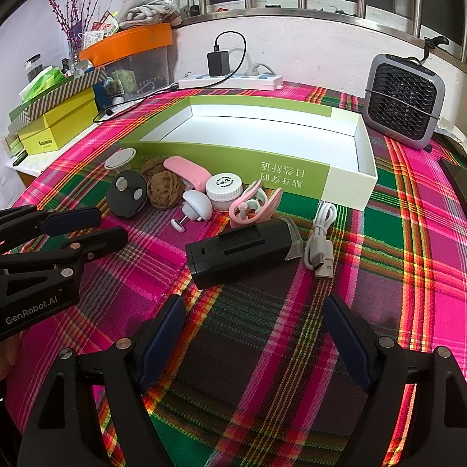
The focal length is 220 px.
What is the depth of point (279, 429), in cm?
7.9
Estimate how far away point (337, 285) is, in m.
0.128
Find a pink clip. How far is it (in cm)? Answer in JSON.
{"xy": [197, 175], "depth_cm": 16.4}
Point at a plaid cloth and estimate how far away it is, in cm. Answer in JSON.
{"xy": [254, 386], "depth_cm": 9.4}
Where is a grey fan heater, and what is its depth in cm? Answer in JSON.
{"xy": [404, 93], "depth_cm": 19.8}
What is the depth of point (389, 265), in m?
0.134
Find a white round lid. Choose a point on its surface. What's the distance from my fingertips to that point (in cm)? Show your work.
Where the fingertips would meet: at (254, 302), depth ≈ 12.9 cm
White round lid: at (222, 187), depth ≈ 15.4 cm
Ahead = object depth - fingertip depth = 15.4 - 12.9 = 2.5 cm
Right of the fingertips ≈ -2.2 cm
Down from the fingertips ≈ -7.5 cm
Distance = √(ahead² + right² + down²) = √(2.5² + (-2.2)² + (-7.5)²) = 8.2 cm
